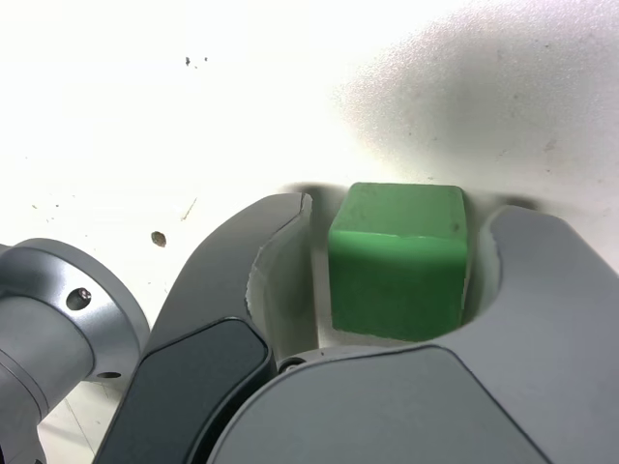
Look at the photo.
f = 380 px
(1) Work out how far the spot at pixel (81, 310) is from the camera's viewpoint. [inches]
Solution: 8.1 in.
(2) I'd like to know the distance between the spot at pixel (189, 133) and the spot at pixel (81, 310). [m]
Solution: 0.123 m.
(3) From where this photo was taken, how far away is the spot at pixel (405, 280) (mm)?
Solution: 112 mm.
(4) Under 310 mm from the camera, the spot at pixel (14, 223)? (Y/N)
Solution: Y.
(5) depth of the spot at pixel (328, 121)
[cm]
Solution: 13.7 cm.
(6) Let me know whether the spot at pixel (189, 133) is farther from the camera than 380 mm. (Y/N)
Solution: N.
